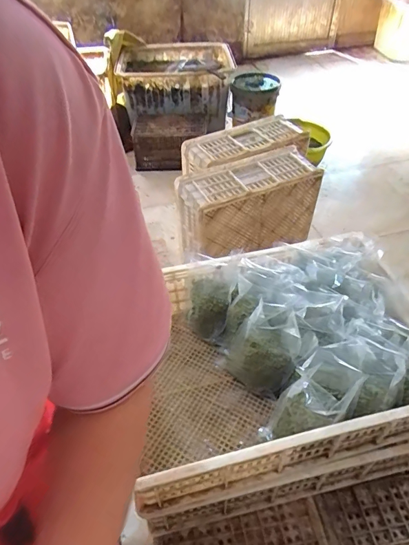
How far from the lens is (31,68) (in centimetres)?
15.0

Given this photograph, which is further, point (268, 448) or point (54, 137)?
point (268, 448)

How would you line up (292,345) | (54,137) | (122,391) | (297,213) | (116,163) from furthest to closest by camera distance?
(297,213)
(292,345)
(122,391)
(116,163)
(54,137)

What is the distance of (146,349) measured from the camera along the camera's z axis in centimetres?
28.6

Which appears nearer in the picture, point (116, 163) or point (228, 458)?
point (116, 163)

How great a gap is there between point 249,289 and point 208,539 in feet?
1.736

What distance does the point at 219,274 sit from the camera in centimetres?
90.0

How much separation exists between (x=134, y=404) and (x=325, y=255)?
70.1cm

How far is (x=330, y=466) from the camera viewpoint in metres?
0.741

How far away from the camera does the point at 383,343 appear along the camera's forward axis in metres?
0.737

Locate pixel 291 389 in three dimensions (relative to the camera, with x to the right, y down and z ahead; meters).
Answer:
(0.156, 0.209, 0.693)

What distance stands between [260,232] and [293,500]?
74.3 centimetres

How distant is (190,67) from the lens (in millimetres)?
2141

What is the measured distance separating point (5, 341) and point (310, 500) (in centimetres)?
87.7

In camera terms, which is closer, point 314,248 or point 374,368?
point 374,368

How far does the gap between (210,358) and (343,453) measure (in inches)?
13.07

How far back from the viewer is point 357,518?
2.729ft

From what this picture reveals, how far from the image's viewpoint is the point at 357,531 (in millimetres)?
813

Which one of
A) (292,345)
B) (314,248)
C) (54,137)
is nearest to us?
(54,137)

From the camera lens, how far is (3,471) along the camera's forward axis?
0.710ft

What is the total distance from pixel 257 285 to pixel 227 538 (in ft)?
1.739

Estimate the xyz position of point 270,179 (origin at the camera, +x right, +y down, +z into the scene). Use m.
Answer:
(0.196, -0.275, 1.152)

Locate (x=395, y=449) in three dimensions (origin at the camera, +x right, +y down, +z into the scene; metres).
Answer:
(0.378, 0.350, 0.766)
